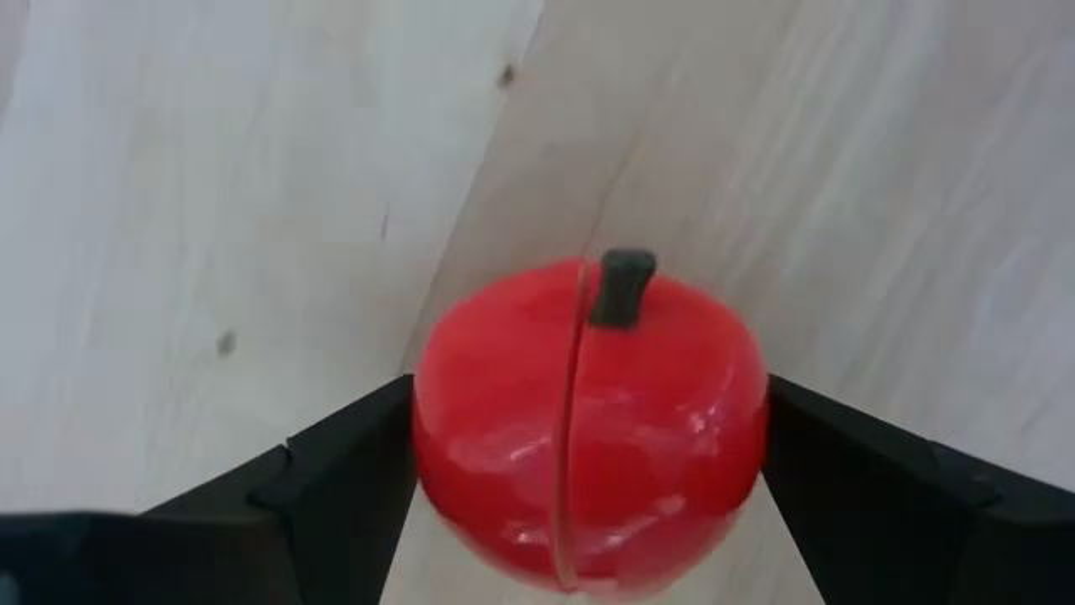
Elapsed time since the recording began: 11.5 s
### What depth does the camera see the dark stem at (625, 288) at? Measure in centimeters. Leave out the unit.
8.2

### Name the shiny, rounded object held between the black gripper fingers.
It looks like a red toy fruit, such as an apple or tomato, with a seam down the middle.

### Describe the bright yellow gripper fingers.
The gripper fingers are black, not yellow.

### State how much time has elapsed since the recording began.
11.5 seconds have elapsed since the recording began.

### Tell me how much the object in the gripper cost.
Can't tell from the photo.

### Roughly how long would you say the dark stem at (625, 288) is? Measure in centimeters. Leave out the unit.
1.2

